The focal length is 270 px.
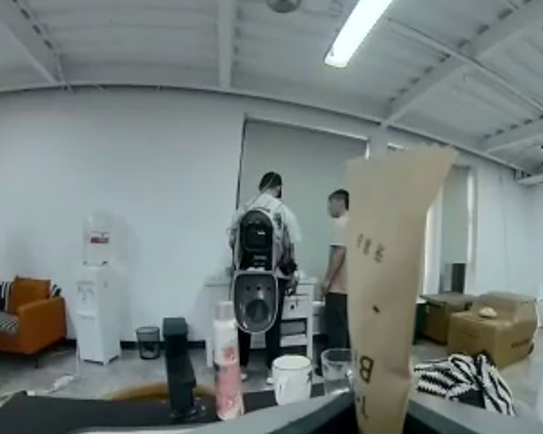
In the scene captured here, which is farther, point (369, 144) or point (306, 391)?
point (369, 144)

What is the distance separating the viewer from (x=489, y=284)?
11.096 ft

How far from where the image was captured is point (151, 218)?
3.013 m

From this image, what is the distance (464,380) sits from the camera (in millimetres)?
921

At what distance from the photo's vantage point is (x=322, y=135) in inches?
138.44

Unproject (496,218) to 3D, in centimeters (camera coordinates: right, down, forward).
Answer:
(367.2, -9.6, 355.2)

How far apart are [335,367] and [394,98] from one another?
3434 mm

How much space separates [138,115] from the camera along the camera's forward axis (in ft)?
10.235

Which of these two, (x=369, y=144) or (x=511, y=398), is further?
(x=369, y=144)

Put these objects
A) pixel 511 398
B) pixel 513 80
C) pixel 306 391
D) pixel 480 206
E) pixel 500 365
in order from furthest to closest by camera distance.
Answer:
pixel 480 206 > pixel 513 80 > pixel 500 365 > pixel 511 398 > pixel 306 391

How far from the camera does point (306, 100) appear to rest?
3.160 m

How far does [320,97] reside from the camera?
3185 millimetres

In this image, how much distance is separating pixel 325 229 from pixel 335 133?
126.0 centimetres

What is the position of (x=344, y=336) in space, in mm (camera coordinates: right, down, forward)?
(600, 1066, 2232)

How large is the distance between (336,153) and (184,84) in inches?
76.82

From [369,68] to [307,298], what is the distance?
8.027 ft

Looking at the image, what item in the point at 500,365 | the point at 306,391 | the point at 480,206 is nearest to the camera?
the point at 306,391

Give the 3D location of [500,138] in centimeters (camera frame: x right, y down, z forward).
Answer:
(319.9, -131.6, 307.4)

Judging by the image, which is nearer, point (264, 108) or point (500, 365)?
point (500, 365)

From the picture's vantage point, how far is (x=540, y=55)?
155.9 cm

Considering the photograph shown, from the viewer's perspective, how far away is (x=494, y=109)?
8.603 feet

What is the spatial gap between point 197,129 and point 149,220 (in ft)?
3.588

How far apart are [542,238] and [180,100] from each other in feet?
19.361
